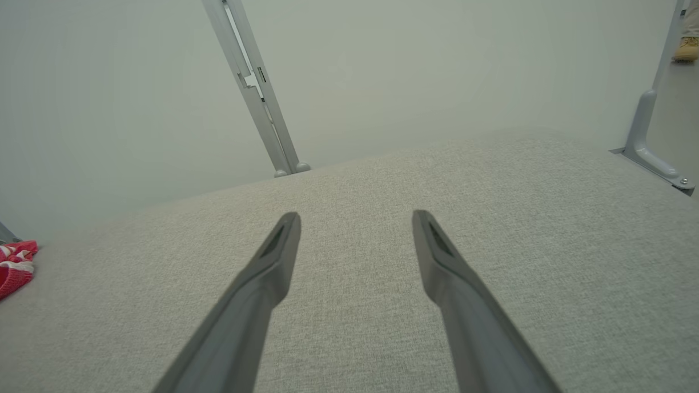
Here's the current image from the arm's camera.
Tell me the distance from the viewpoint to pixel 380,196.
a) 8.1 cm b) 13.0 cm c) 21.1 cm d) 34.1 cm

d

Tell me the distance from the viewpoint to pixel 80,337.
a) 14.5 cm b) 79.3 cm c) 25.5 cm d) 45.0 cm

c

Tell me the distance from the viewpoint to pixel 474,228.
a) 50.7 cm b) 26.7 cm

b

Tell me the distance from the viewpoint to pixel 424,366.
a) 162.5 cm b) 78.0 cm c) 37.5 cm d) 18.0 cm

d

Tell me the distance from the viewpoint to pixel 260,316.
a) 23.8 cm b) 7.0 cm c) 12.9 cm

b

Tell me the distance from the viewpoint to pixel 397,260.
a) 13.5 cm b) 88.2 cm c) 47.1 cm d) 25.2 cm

d

